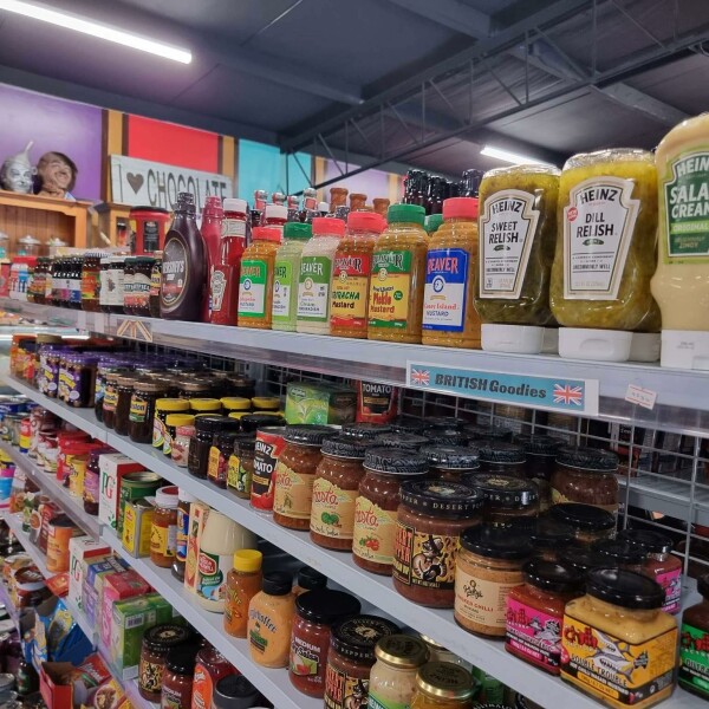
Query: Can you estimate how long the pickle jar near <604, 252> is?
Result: around 18.6cm
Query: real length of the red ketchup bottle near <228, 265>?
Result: around 18.3cm
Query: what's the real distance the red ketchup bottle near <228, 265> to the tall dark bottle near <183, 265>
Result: around 11.9cm
